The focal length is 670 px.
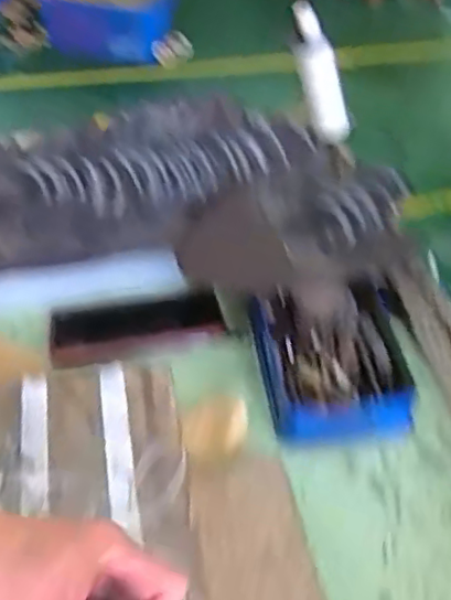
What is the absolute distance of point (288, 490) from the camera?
1.843ft

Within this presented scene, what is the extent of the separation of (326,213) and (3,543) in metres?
0.481

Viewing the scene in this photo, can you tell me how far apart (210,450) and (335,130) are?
0.411 metres

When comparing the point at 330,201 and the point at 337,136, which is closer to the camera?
the point at 330,201

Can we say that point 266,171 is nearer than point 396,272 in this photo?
No

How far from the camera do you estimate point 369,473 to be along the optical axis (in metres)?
0.586

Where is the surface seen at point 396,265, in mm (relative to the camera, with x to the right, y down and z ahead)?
(170, -38, 663)

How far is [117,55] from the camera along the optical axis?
2.622m

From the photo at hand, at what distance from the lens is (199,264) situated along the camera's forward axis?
0.702 meters

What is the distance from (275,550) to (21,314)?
0.339m

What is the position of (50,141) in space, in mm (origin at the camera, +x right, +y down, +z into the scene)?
(-209, -191, 783)

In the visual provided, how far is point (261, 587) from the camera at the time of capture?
0.515 metres

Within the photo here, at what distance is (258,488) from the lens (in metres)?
0.567

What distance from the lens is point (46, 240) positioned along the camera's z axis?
0.681 meters

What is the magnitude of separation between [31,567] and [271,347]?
31.7 centimetres

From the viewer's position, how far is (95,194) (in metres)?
0.734

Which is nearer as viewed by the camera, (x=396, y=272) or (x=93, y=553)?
(x=93, y=553)

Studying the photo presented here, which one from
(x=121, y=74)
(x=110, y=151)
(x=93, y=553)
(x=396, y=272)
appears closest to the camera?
(x=93, y=553)

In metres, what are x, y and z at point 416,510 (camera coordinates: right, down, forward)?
(0.155, 0.164, 0.573)

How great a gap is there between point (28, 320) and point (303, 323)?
0.915ft

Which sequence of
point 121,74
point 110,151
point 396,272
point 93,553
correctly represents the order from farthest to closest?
point 121,74 → point 110,151 → point 396,272 → point 93,553

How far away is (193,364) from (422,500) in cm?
22.7

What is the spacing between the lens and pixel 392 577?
54.2 centimetres
